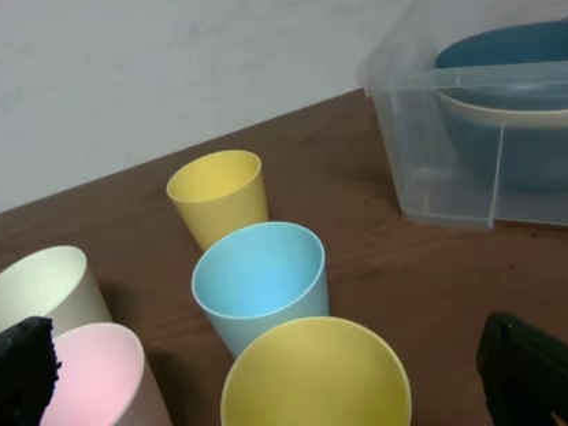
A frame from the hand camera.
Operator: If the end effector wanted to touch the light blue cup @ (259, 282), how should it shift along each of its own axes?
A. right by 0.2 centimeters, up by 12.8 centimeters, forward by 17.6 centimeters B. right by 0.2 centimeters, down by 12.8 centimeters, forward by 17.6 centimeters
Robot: B. right by 0.2 centimeters, down by 12.8 centimeters, forward by 17.6 centimeters
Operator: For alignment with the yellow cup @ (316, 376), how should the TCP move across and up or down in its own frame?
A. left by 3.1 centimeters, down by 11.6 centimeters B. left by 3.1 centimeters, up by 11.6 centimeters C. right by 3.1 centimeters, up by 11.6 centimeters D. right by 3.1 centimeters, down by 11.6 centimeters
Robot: D. right by 3.1 centimeters, down by 11.6 centimeters
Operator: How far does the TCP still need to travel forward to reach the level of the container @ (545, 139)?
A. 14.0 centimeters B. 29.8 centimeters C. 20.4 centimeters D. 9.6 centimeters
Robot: C. 20.4 centimeters
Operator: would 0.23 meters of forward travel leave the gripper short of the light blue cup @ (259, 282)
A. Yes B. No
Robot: B. No
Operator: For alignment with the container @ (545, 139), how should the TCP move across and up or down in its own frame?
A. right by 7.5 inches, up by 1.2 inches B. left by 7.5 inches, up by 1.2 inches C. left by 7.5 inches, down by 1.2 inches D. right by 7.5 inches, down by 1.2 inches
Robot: D. right by 7.5 inches, down by 1.2 inches
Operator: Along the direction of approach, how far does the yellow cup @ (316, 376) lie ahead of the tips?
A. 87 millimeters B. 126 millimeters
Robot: A. 87 millimeters
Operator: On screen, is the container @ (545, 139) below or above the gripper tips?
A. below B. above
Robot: B. above
